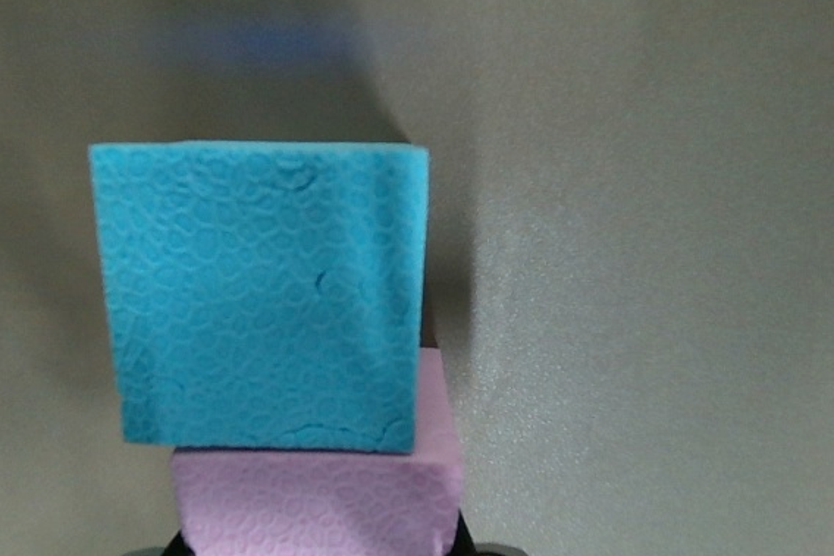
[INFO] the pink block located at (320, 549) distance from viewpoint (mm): 115
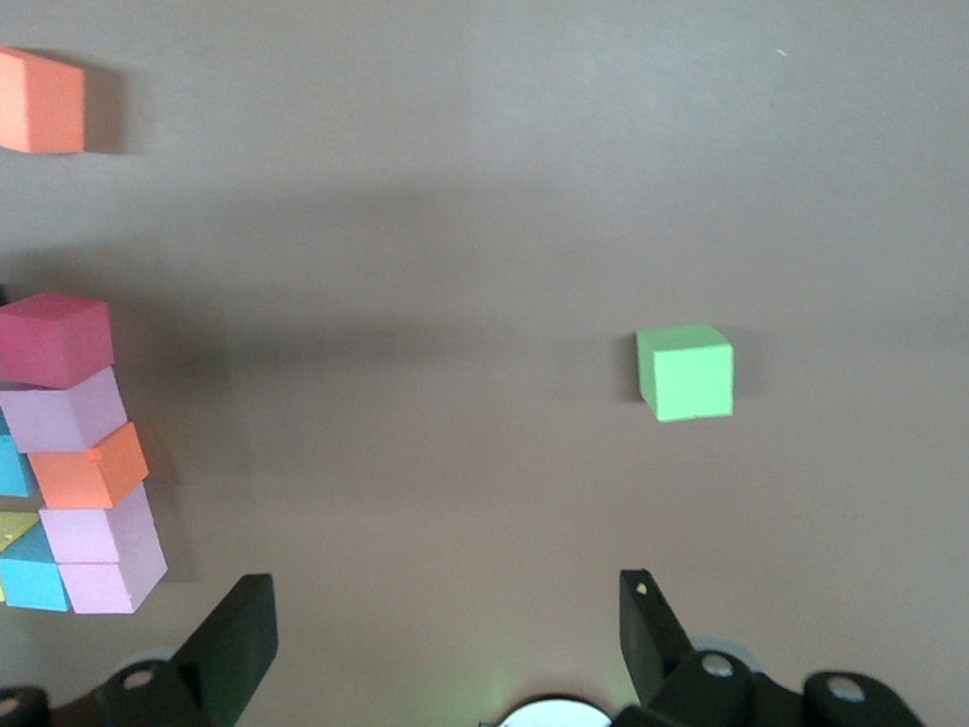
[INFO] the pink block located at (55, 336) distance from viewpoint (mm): 464
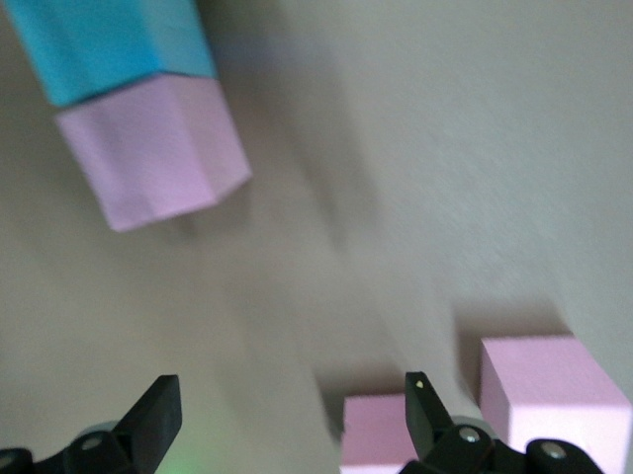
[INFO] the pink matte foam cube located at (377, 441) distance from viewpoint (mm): 242
